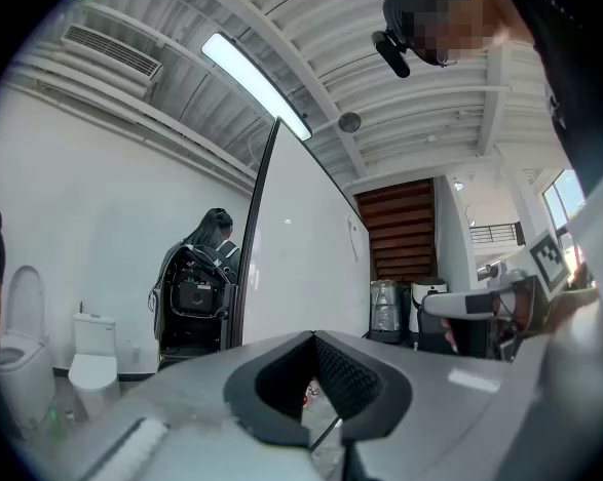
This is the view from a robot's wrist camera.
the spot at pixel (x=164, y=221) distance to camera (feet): 5
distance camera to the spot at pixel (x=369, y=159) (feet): 6
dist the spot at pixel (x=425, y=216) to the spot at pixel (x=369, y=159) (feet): 4
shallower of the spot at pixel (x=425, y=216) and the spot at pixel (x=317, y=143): spot at pixel (x=317, y=143)
